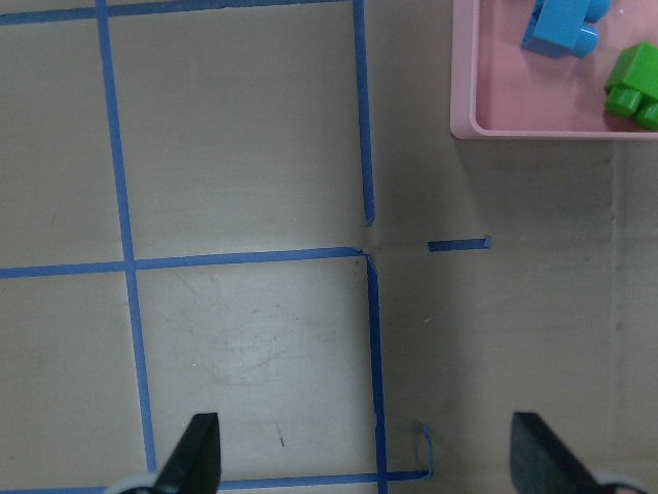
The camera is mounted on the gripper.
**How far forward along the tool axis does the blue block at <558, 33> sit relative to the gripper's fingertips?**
0.278 m along the approach axis.

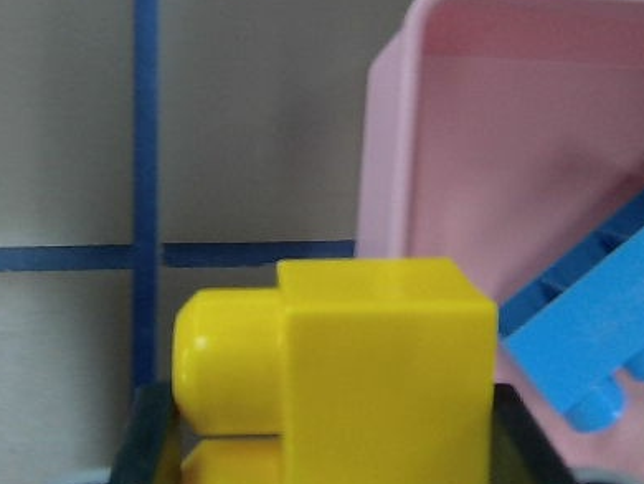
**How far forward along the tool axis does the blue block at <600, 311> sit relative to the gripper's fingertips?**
0.132 m along the approach axis.

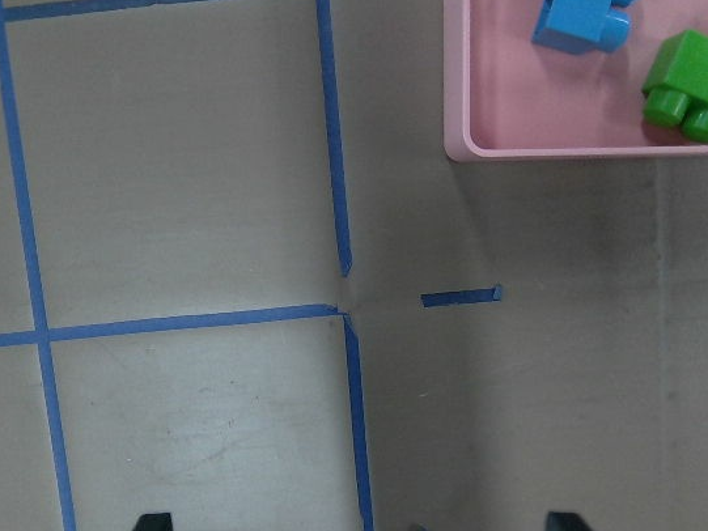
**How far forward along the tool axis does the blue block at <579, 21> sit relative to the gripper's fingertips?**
0.275 m along the approach axis.

